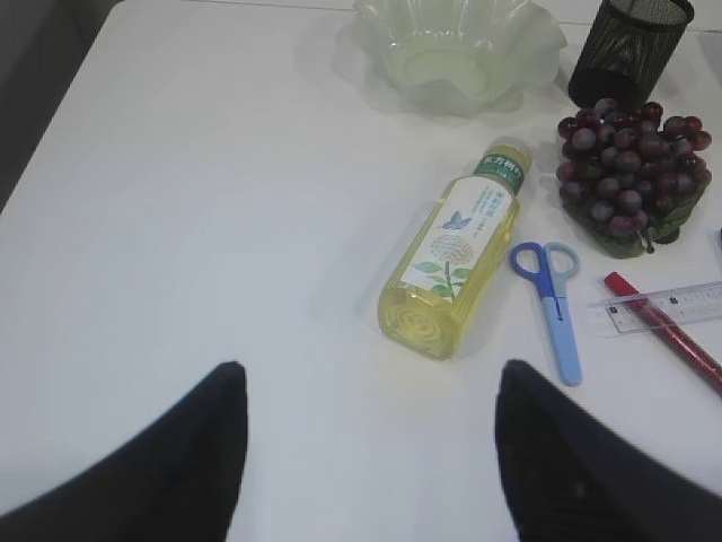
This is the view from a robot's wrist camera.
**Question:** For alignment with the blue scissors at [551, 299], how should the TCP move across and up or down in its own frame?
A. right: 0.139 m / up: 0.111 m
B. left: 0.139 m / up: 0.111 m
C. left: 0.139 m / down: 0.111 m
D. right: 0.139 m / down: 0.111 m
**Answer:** D

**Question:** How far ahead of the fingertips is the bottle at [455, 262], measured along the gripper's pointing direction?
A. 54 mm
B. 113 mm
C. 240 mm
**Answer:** C

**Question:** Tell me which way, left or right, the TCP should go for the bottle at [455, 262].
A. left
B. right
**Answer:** B

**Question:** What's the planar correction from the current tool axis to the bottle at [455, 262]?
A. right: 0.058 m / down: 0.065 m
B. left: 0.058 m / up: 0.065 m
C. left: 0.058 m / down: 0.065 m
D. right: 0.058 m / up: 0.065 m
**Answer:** A

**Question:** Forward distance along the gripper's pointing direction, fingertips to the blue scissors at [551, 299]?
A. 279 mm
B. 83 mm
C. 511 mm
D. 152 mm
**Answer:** A

